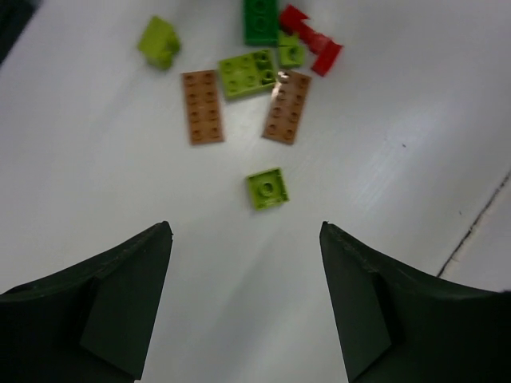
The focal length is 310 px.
The remaining forward travel before the fingers are even with the yellow-green block at 158,44 is 6.8 in.
With the gripper as reference, the yellow-green block at 158,44 sits to the left.
